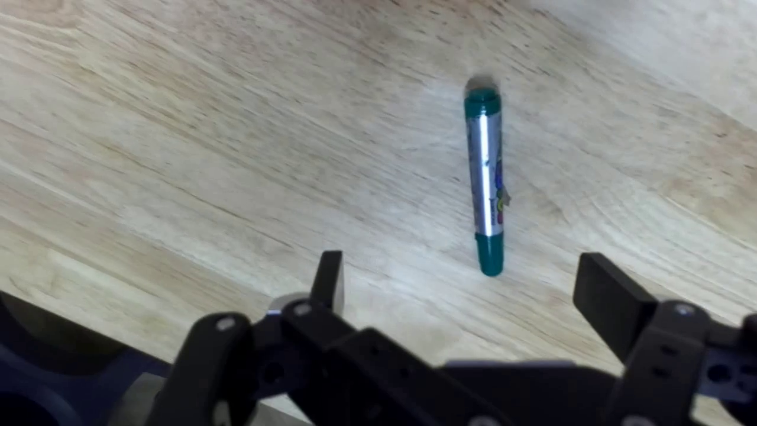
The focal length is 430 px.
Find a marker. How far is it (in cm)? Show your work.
Position in the image: (482, 96)
Edges: (471, 182), (502, 180)
Span in the image = √((502 − 471)² + (182 − 180)²) = 31 px
True span ≈ 1.8 cm
Distance from the camera = focal length × true span / span in the image = 430 × 1.8 / 31 = 25.0 cm
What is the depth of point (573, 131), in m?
0.246
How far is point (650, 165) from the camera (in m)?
0.250
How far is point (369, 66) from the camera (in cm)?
24.5
